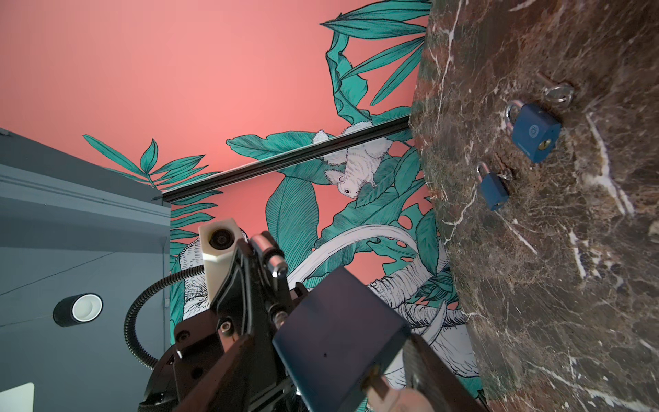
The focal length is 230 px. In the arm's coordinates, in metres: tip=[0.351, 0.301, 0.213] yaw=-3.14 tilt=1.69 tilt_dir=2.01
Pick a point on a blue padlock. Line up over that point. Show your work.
Blue padlock: pixel (339, 331)
Where the gripper would land: (324, 346)
Gap right in the image ≈ -0.010 m (as if seen from straight overhead; perspective puts the point's pixel right of the landing spot)
Gap up in the image ≈ -0.002 m
Image right, in the arm's axes = (cos(yaw), sin(yaw)) = (cos(-3.14), sin(-3.14)) = (-1.000, -0.002)
Image up, in the arm's axes = (-sin(yaw), cos(yaw)) = (0.002, -1.000)
Move = gap right * image right + gap up * image up = -0.010 * (-1.000, -0.002) + (-0.002) * (0.002, -1.000) = (0.010, 0.002) m
Target = tip + move = (0.351, 0.301) + (0.010, 0.002) = (0.361, 0.303) m
Length of the move = sqrt(0.010^2 + 0.002^2) = 0.010 m
Lined up before the move (within 0.02 m)? 0.010 < 0.02, so yes
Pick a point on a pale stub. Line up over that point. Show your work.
Pale stub: pixel (379, 390)
Where the gripper would land: (324, 346)
Gap right in the image ≈ -0.005 m (as if seen from straight overhead; perspective puts the point's pixel right of the landing spot)
Gap up in the image ≈ 0.015 m (as if seen from straight overhead; perspective puts the point's pixel below the landing spot)
Image right, in the arm's axes = (cos(yaw), sin(yaw)) = (cos(-3.14), sin(-3.14)) = (-1.000, -0.002)
Image up, in the arm's axes = (-sin(yaw), cos(yaw)) = (0.002, -1.000)
Move = gap right * image right + gap up * image up = -0.005 * (-1.000, -0.002) + 0.015 * (0.002, -1.000) = (0.005, -0.015) m
Target = tip + move = (0.351, 0.301) + (0.005, -0.015) = (0.356, 0.286) m
Length of the move = sqrt(0.005^2 + (-0.015)^2) = 0.016 m
Lined up before the move (within 0.02 m)? 0.016 < 0.02, so yes
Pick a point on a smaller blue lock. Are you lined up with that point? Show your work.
Smaller blue lock: pixel (493, 191)
Where the gripper would land: (324, 346)
Gap right in the image ≈ 0.164 m
Gap up in the image ≈ -0.178 m (as if seen from straight overhead; perspective puts the point's pixel above the landing spot)
Image right, in the arm's axes = (cos(yaw), sin(yaw)) = (cos(-3.14), sin(-3.14)) = (-1.000, -0.002)
Image up, in the arm's axes = (-sin(yaw), cos(yaw)) = (0.002, -1.000)
Move = gap right * image right + gap up * image up = 0.164 * (-1.000, -0.002) + (-0.178) * (0.002, -1.000) = (-0.164, 0.178) m
Target = tip + move = (0.351, 0.301) + (-0.164, 0.178) = (0.187, 0.479) m
Length of the move = sqrt((-0.164)^2 + 0.178^2) = 0.242 m
Lined up (within 0.02 m)? 0.242 >= 0.02, so no
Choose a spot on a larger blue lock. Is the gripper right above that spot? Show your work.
Larger blue lock: pixel (533, 134)
Where the gripper would land: (324, 346)
Gap right in the image ≈ 0.067 m
Gap up in the image ≈ -0.157 m (as if seen from straight overhead; perspective puts the point's pixel above the landing spot)
Image right, in the arm's axes = (cos(yaw), sin(yaw)) = (cos(-3.14), sin(-3.14)) = (-1.000, -0.002)
Image up, in the arm's axes = (-sin(yaw), cos(yaw)) = (0.002, -1.000)
Move = gap right * image right + gap up * image up = 0.067 * (-1.000, -0.002) + (-0.157) * (0.002, -1.000) = (-0.067, 0.157) m
Target = tip + move = (0.351, 0.301) + (-0.067, 0.157) = (0.284, 0.458) m
Length of the move = sqrt((-0.067)^2 + 0.157^2) = 0.171 m
Lined up (within 0.02 m)? 0.171 >= 0.02, so no
